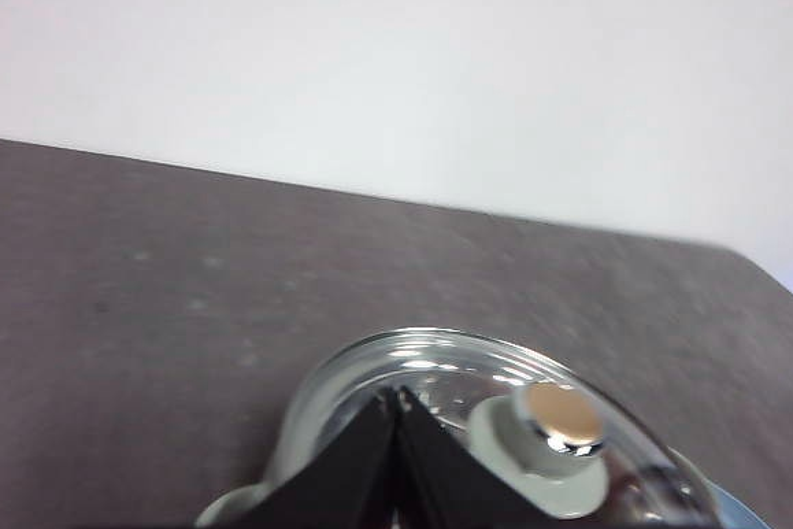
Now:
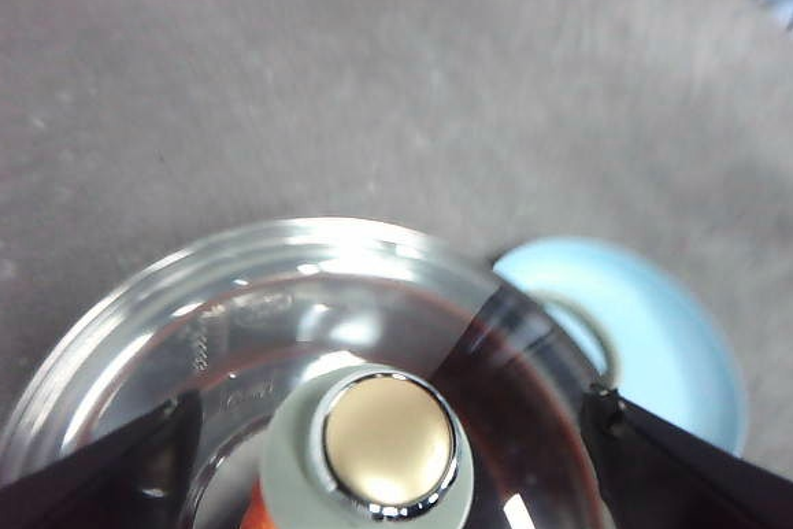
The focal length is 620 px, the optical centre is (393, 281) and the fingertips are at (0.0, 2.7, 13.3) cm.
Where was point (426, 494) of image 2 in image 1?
[585, 444]
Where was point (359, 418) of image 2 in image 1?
[545, 401]
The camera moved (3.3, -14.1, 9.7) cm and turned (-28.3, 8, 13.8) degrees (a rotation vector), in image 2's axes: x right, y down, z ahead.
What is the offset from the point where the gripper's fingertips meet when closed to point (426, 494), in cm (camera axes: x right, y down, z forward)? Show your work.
Same point in image 1: (585, 444)
Lens distortion: small
With the camera's turn undone = (585, 444) rotated by (28.3, -8, -13.8) degrees = (489, 94)
Shift in y = 94 - 494 = -400 px
Pixels from centre = 94 - 281 = -187 px
Depth = (focal length · move down - pixels from centre · move ahead) / shift = (620 · (-14.1) - (-187) · 9.7) / (-400) = (-8742 - (-1813.9)) / (-400) = -6928.1 / (-400) = 17.3 cm
Right of the camera = (x - centre x) · depth / focal length = (426 - 393) · 17.3 / 620 = 0.9 cm
Down from the camera = (y - centre y) · depth / focal length = (494 - 281) · 17.3 / 620 = 5.9 cm
From the fingertips = (right, down, depth) - fingertips = (0.9, 5.9, 17.3) - (0.0, 2.7, 13.3) = (0.9, 3.2, 4.0) cm
Between the fingers? no
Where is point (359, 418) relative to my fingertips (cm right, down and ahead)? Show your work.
Same point in image 1: (545, 401)
Lens distortion: small
With the camera's turn undone = (545, 401) rotated by (28.3, -8, -13.8) degrees = (446, 60)
Shift in y = 60 - 418 = -358 px
Pixels from centre = 60 - 281 = -221 px
Depth = (focal length · move down - pixels from centre · move ahead) / shift = (620 · (-14.1) - (-221) · 9.7) / (-358) = (-8742 - (-2143.7)) / (-358) = -6598.3 / (-358) = 18.4 cm
Right of the camera = (x - centre x) · depth / focal length = (359 - 393) · 18.4 / 620 = -1.0 cm
Down from the camera = (y - centre y) · depth / focal length = (418 - 281) · 18.4 / 620 = 4.1 cm
From the fingertips = (right, down, depth) - fingertips = (-1.0, 4.1, 18.4) - (0.0, 2.7, 13.3) = (-1.0, 1.4, 5.1) cm
Between the fingers? no
